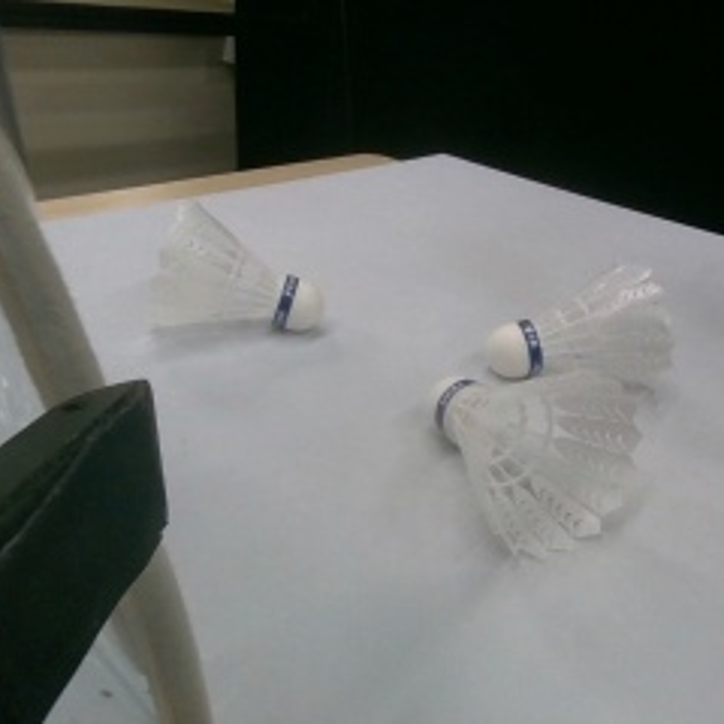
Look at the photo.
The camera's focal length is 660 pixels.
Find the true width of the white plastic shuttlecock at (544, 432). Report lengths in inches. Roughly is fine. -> About 2 inches.
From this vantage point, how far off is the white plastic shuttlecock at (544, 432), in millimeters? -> I'd say 243 millimeters.
